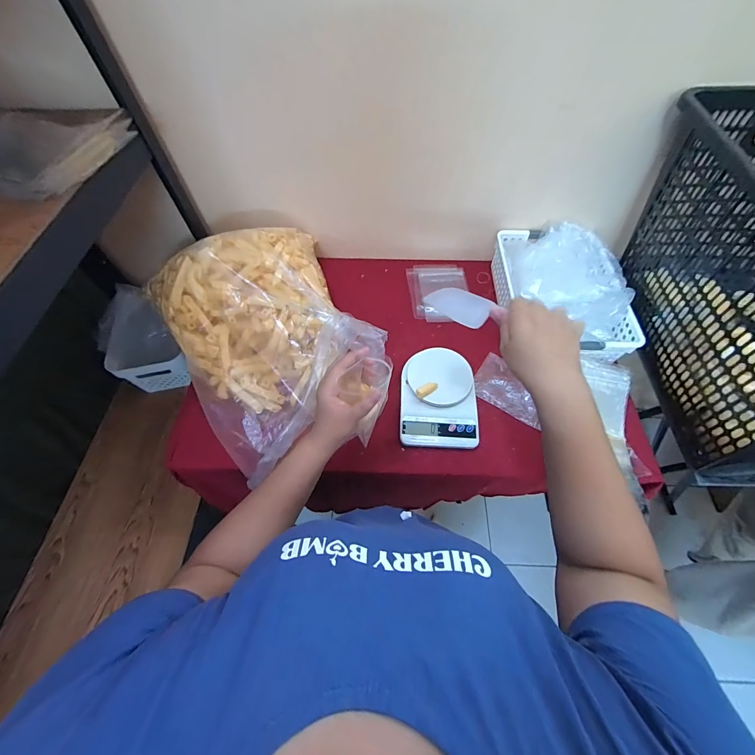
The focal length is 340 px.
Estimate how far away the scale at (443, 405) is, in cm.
58.1
